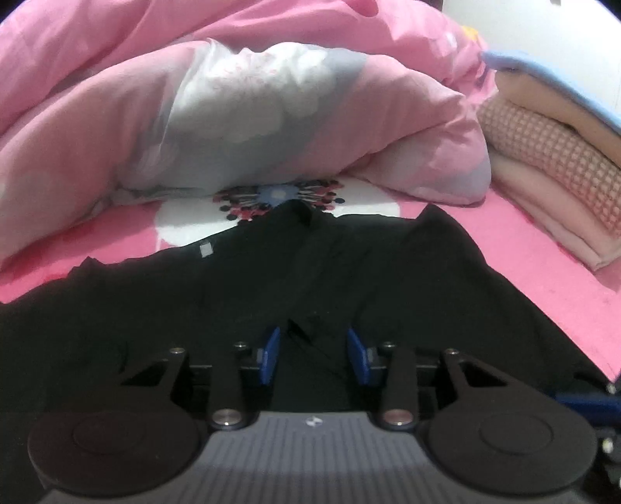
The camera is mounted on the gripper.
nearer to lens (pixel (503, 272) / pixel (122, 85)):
Pixel (122, 85).
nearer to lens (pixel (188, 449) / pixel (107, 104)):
Pixel (188, 449).
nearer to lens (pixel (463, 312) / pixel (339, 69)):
Pixel (463, 312).
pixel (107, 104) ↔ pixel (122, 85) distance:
0.7 inches.
